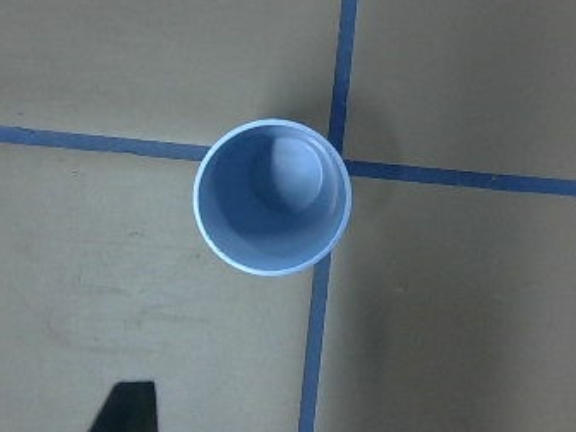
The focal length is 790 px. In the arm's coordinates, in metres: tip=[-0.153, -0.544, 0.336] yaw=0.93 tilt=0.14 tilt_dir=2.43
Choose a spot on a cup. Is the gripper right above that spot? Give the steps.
Cup: at (271, 182)
Where the gripper would land: (351, 220)
Gap right in the image ≈ -0.050 m
Gap up in the image ≈ 0.025 m
Image right, in the arm's axes = (cos(yaw), sin(yaw)) = (cos(0.93), sin(0.93)) = (0.598, 0.802)
Image up, in the arm's axes = (-sin(yaw), cos(yaw)) = (-0.802, 0.598)
Move = gap right × image right + gap up × image up = -0.050 × (0.598, 0.802) + 0.025 × (-0.802, 0.598) = (-0.050, -0.025) m
Target = tip + move = (-0.153, -0.544) + (-0.050, -0.025) = (-0.203, -0.569) m
Distance to move = √((-0.050)² + (-0.025)²) = 0.056 m
Lined up (within 0.02 m)? 0.056 ≥ 0.02, so no
